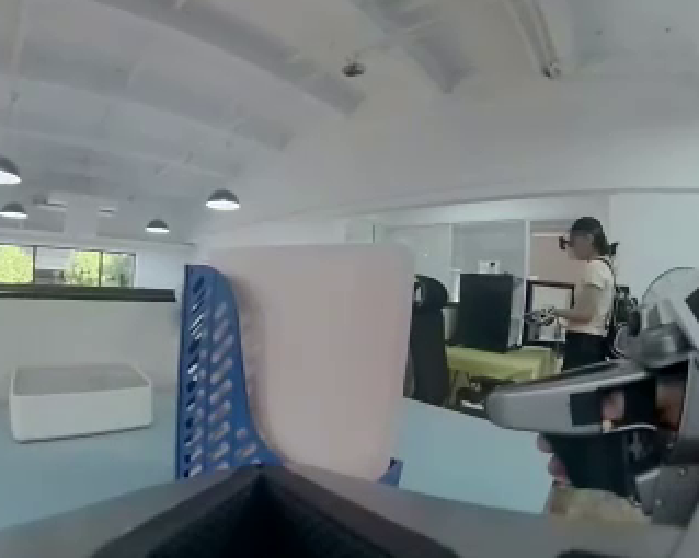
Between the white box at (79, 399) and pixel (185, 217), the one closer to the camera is the white box at (79, 399).
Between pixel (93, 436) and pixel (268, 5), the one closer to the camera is pixel (93, 436).
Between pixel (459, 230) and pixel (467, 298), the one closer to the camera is pixel (467, 298).
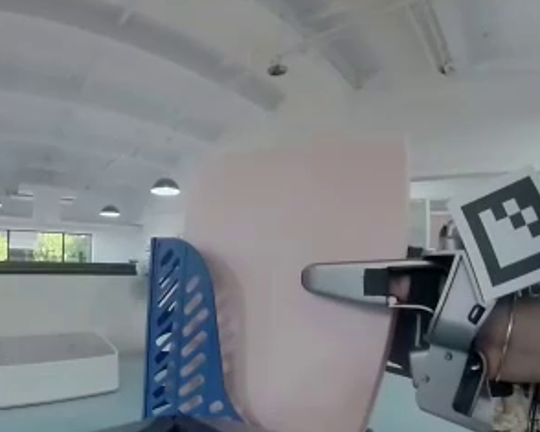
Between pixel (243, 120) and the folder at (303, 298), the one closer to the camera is the folder at (303, 298).
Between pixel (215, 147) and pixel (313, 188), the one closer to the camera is pixel (313, 188).
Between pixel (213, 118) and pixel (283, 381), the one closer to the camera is pixel (283, 381).
